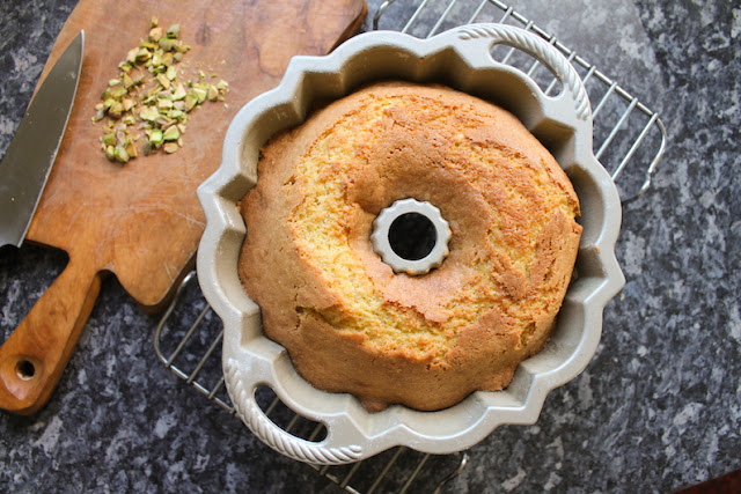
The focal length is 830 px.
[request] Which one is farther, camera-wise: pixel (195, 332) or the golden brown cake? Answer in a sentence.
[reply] Between pixel (195, 332) and the golden brown cake, the greater distance from the camera belongs to pixel (195, 332).
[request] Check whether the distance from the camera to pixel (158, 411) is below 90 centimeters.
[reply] yes
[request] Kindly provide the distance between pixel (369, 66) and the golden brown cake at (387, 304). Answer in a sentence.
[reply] distance from pixel (369, 66) to the golden brown cake at (387, 304) is roughly 15.3 centimeters
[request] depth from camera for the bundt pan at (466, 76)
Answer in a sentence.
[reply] From the lens, the bundt pan at (466, 76) is about 52.8 centimeters away.
